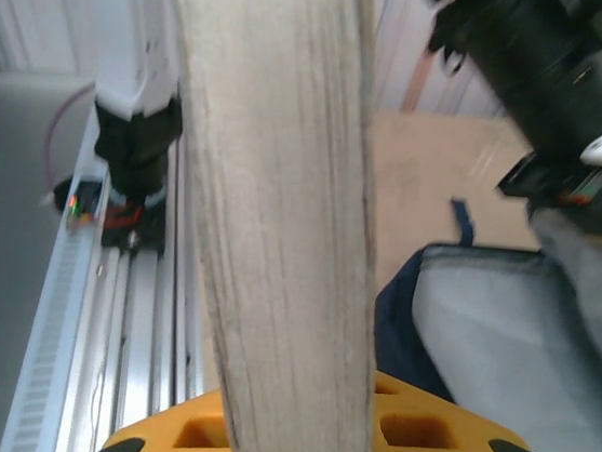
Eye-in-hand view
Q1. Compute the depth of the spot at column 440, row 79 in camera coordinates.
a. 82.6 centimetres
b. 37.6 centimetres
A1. a

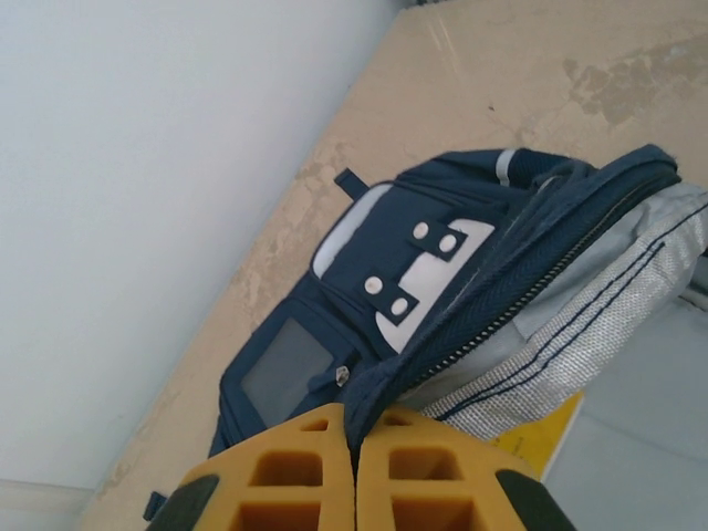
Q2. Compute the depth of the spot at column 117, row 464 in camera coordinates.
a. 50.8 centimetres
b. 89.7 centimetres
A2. a

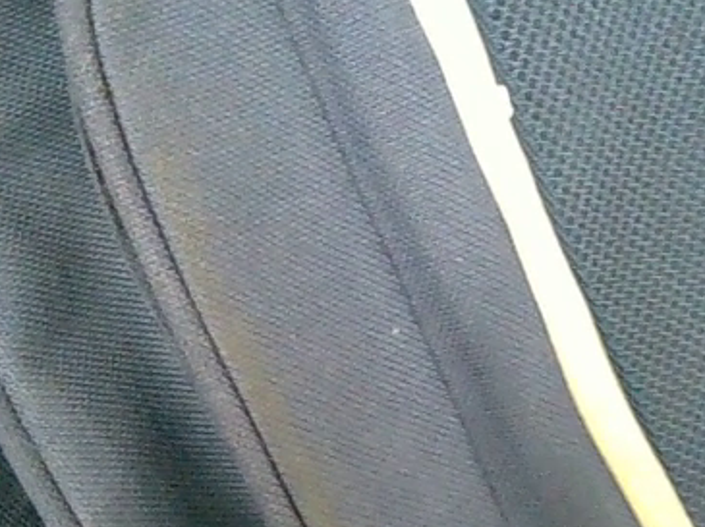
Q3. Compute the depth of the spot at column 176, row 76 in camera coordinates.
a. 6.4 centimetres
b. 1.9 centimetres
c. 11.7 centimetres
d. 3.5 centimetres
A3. c

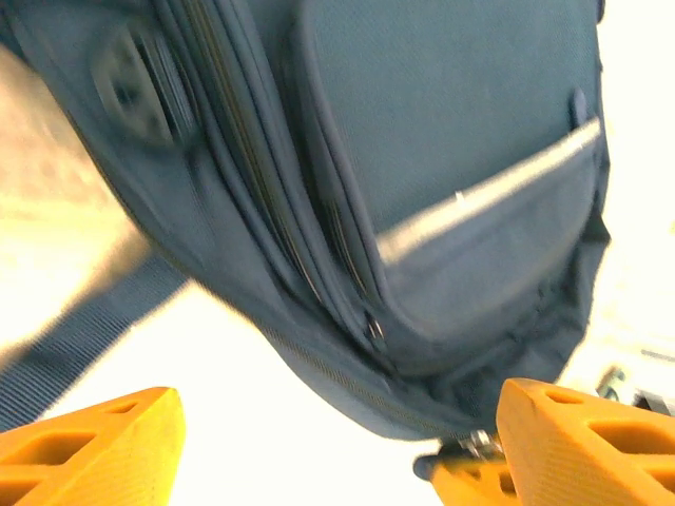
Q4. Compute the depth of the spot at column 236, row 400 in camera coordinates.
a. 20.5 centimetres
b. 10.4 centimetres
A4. a

